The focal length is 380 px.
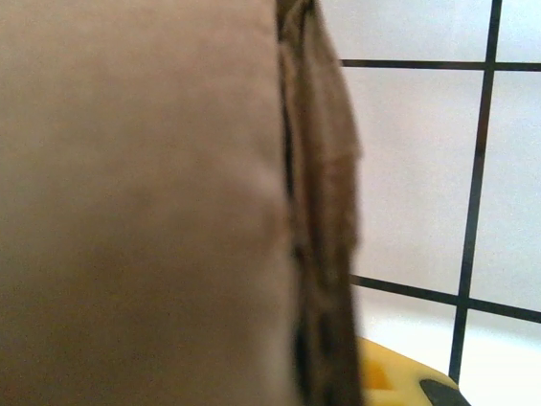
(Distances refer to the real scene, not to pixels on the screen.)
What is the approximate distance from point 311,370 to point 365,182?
0.111m

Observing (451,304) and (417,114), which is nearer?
(451,304)

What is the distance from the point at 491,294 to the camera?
141mm

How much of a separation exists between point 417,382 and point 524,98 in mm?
141

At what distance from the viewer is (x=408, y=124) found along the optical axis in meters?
0.165

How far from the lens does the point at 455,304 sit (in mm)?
144

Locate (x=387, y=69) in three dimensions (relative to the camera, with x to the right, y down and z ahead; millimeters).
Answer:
(54, -62, 174)

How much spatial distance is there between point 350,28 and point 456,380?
16.1 centimetres

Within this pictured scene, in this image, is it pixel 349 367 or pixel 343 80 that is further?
pixel 343 80

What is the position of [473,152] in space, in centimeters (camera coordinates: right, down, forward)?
(8.4, -2.1, 15.4)

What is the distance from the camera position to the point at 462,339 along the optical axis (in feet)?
0.462

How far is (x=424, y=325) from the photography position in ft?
0.478

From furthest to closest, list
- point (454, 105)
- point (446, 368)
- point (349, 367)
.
point (454, 105) > point (446, 368) > point (349, 367)

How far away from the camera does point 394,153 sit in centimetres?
16.4

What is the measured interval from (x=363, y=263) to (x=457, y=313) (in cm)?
4.0

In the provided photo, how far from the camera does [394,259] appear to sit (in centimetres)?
15.5

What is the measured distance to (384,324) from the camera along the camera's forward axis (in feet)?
0.493

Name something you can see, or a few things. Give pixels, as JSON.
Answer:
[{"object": "paper box", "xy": [123, 206]}]
